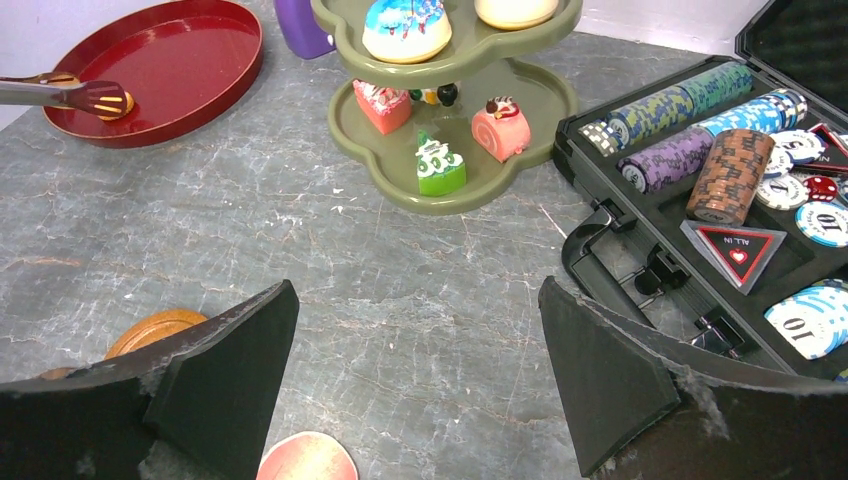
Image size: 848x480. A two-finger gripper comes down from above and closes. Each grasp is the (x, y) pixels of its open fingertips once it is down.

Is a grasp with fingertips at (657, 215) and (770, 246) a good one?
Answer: No

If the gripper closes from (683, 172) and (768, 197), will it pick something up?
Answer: Yes

